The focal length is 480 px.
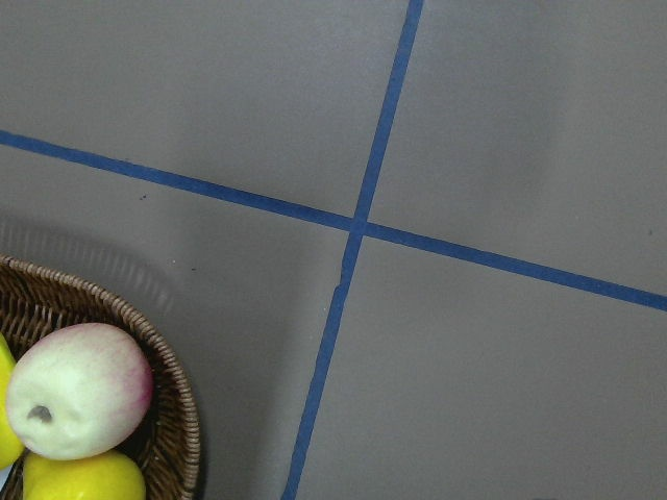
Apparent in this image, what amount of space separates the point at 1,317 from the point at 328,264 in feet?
0.802

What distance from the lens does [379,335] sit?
0.349 m

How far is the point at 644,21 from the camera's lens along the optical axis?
33.5 centimetres

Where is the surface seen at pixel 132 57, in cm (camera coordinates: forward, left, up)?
(35.3, 14.8, 14.0)

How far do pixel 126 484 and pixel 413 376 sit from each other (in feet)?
0.676

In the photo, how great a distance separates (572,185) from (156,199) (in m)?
0.299

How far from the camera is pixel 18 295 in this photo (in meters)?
0.347

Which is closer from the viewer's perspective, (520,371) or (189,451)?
(189,451)

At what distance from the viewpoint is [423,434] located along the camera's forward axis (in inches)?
13.76

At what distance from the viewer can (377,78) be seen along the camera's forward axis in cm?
34.5

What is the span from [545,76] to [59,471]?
41.4 centimetres

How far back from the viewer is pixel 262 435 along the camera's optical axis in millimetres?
354

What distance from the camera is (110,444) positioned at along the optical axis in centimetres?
29.0

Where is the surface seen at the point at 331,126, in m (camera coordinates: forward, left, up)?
(0.347, 0.002, 0.088)

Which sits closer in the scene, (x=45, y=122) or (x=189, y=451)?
(x=189, y=451)

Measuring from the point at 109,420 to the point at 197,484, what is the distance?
0.109 m

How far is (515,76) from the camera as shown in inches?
13.40

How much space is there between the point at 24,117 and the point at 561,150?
393 millimetres

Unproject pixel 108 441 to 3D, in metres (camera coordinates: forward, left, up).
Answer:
(0.287, 0.135, -0.115)

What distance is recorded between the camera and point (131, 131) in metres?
0.354

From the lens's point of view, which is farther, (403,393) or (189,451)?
(403,393)
